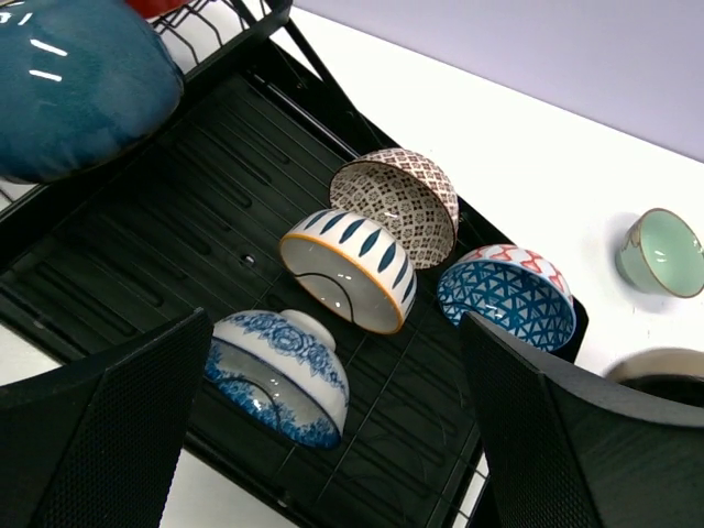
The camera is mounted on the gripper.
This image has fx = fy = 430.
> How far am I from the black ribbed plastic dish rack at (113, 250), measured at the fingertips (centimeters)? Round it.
27
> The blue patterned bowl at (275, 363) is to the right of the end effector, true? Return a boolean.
false
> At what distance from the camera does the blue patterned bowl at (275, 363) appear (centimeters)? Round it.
24
